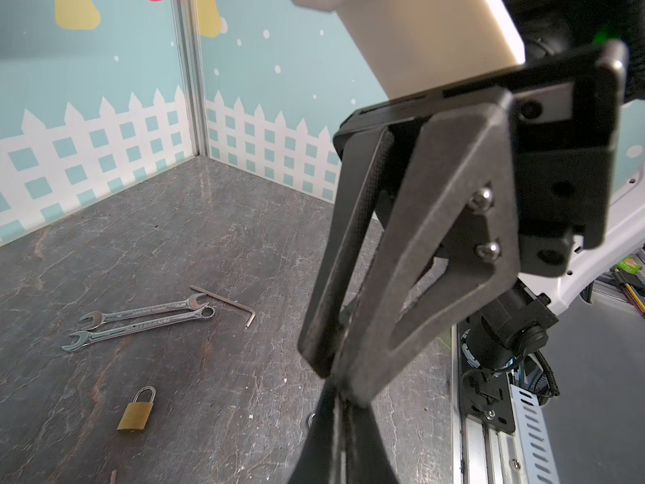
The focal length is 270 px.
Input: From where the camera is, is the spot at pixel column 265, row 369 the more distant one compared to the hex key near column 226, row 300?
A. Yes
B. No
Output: B
